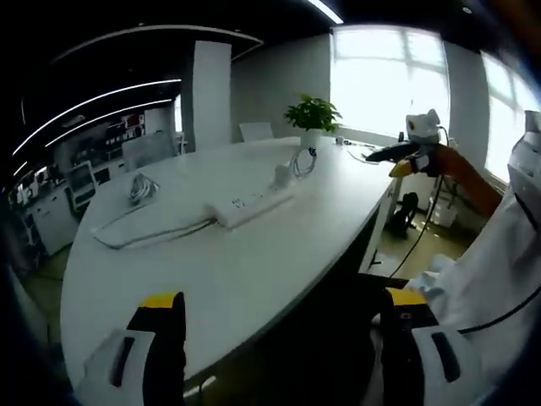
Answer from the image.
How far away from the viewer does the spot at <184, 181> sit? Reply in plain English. Judging by eye, the spot at <184, 181> is 54.7 cm from the camera.
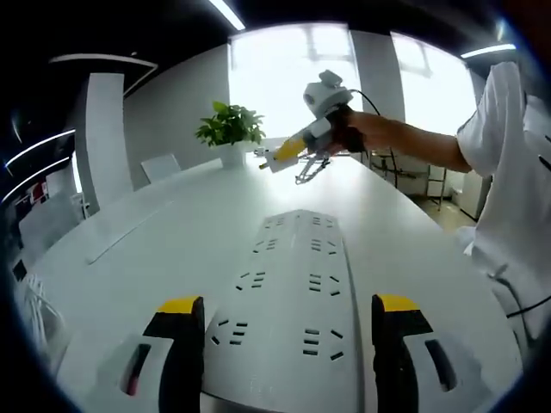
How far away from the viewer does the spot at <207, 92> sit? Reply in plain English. Judging by eye, the spot at <207, 92> is 196.3 cm from the camera.
